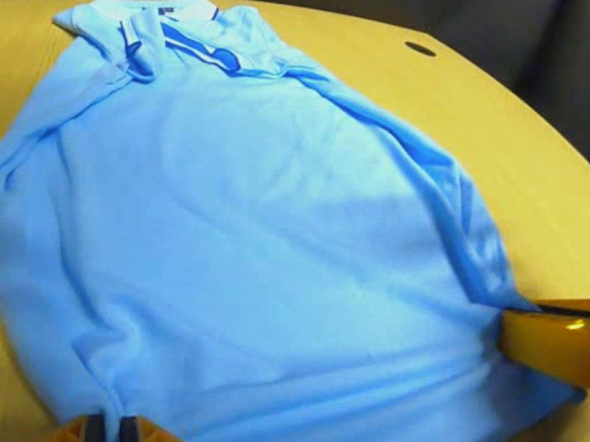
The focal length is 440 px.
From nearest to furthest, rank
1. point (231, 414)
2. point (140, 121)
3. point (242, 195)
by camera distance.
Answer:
point (231, 414) → point (242, 195) → point (140, 121)

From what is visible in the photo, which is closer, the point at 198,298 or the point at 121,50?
the point at 198,298

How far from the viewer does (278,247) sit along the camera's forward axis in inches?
8.77

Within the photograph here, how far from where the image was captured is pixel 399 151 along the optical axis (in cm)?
32.0

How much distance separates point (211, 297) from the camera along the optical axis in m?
0.19

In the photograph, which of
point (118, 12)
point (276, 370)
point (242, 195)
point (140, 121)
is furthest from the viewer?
point (118, 12)

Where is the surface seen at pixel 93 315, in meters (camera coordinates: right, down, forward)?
(-0.080, 0.044, 0.160)

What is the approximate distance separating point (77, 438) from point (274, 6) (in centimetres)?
69.9

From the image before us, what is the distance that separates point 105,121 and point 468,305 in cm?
25.9

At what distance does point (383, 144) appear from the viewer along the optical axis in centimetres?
32.8

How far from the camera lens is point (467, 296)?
23.7 cm

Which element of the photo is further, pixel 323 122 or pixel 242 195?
pixel 323 122

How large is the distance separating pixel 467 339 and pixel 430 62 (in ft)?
1.77

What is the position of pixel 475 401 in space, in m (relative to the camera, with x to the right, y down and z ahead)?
(0.100, 0.094, 0.187)

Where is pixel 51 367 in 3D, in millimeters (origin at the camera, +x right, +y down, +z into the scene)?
(-86, 63, 135)

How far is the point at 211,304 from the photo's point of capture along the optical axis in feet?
0.61

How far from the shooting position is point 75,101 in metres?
0.27

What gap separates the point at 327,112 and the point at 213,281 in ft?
0.68

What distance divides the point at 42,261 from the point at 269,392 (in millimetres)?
119

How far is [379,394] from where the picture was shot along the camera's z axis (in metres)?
0.17

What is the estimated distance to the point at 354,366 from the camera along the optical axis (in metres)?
0.18

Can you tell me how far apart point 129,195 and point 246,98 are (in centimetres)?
15.3

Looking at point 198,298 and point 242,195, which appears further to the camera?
point 242,195
